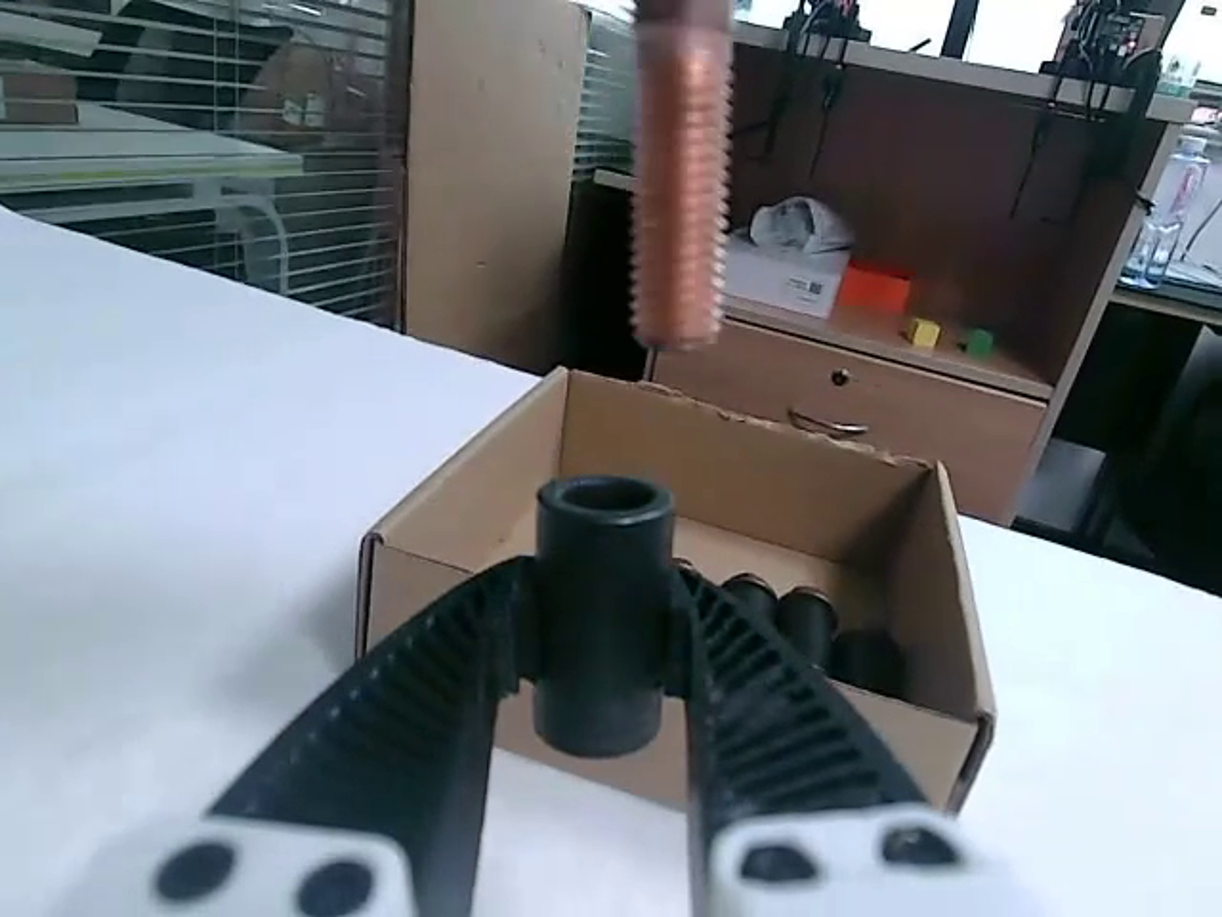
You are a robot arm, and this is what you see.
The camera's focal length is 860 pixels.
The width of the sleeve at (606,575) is 0.019 m.
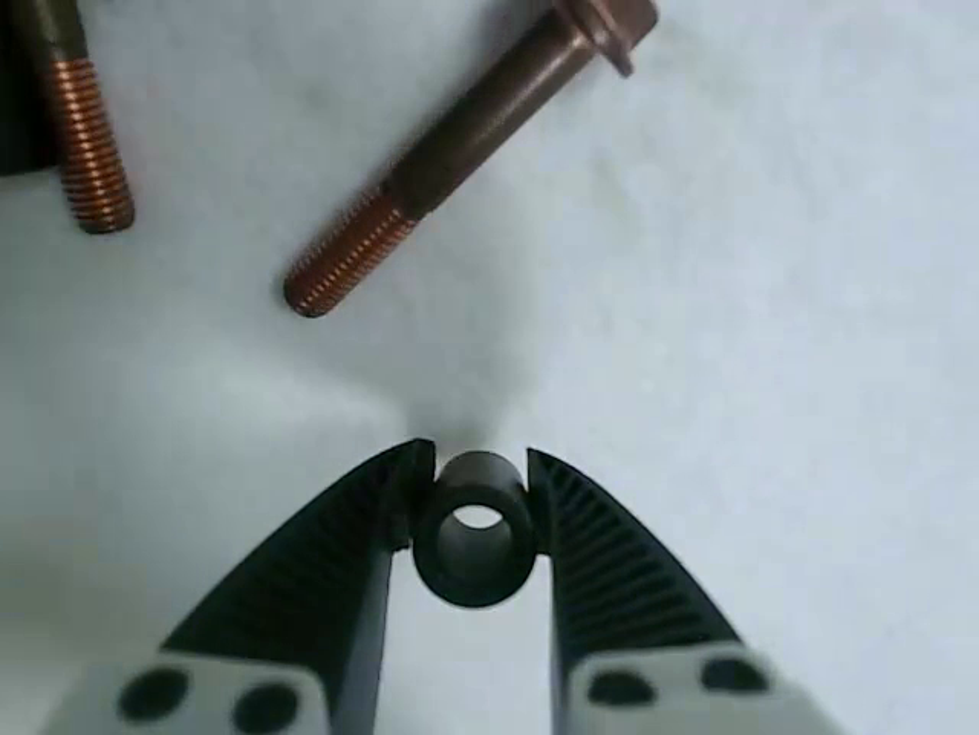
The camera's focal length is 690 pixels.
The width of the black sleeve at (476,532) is 0.021 m.
